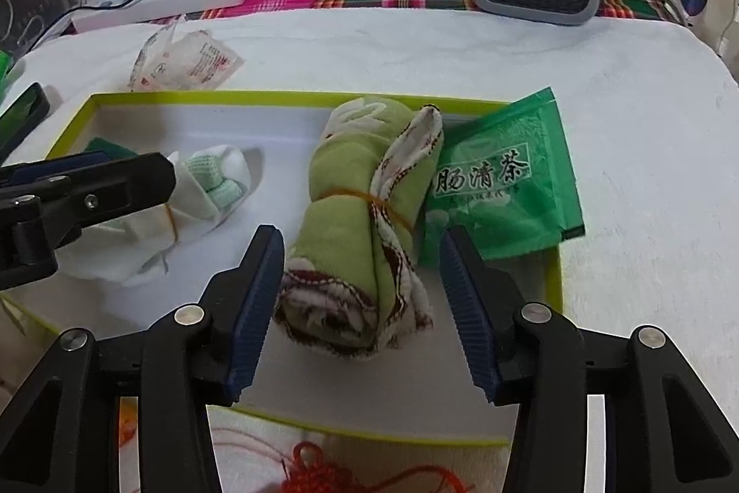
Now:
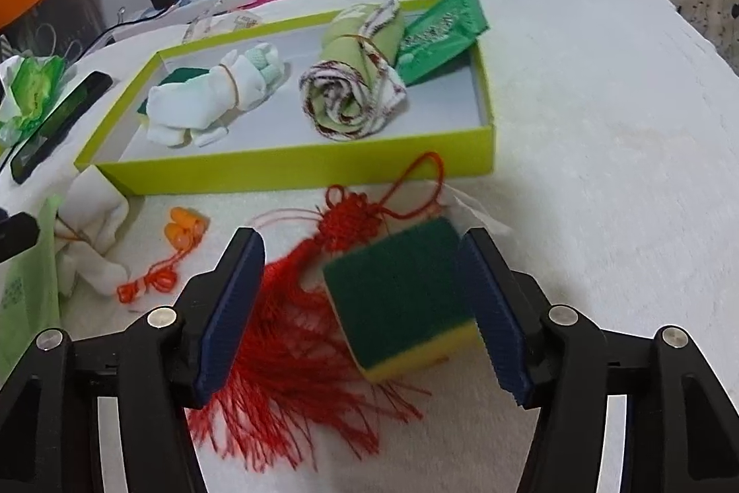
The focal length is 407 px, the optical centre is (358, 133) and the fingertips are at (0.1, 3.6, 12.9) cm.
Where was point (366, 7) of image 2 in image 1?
[387, 111]
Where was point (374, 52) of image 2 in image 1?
[391, 239]
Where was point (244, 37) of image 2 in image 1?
[202, 101]
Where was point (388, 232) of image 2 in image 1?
out of view
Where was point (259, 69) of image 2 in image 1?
[210, 192]
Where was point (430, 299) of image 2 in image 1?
out of view
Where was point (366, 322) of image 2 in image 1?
out of view
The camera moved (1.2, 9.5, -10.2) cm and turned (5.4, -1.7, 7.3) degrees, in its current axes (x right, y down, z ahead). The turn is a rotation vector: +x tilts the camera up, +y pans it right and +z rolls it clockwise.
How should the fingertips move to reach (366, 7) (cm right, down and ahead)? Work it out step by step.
Match in image 1: (387, 111)
Lens distortion: small
With the camera's turn undone = (387, 111) rotated by (-5.4, 1.7, -7.3) degrees = (399, 145)
Disparity in y = 145 - 7 = 138 px
Pixels from centre = 145 - 133 = 12 px
Depth = (focal length * move down - pixels from centre * move ahead) / disparity = (407 * 9.5 - 12 * (-10.2)) / 138 = (3866.5 - (-122.4)) / 138 = 3988.9 / 138 = 28.9 cm
Right of the camera ≈ 0.6 cm
Down from the camera ≈ -9.2 cm
Offset = (right, down, depth) - fingertips = (0.6, -9.2, 28.9) - (0.1, 3.6, 12.9) = (0.5, -12.8, 16.0) cm
Between the fingers? no
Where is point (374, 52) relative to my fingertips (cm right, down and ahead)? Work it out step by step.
Match in image 1: (391, 239)
Lens distortion: small
With the camera's turn undone = (391, 239) rotated by (-5.4, 1.7, -7.3) degrees = (420, 275)
Disparity in y = 275 - 52 = 223 px
Pixels from centre = 275 - 133 = 142 px
Depth = (focal length * move down - pixels from centre * move ahead) / disparity = (407 * 9.5 - 142 * (-10.2)) / 223 = (3866.5 - (-1448.4)) / 223 = 5314.9 / 223 = 23.8 cm
Right of the camera = (x - centre x) * depth / focal length = (374 - 358) * 23.8 / 407 = 0.9 cm
Down from the camera = (y - centre y) * depth / focal length = (52 - 133) * 23.8 / 407 = -4.7 cm
Offset = (right, down, depth) - fingertips = (0.9, -4.7, 23.8) - (0.1, 3.6, 12.9) = (0.8, -8.3, 10.9) cm
Between the fingers? no
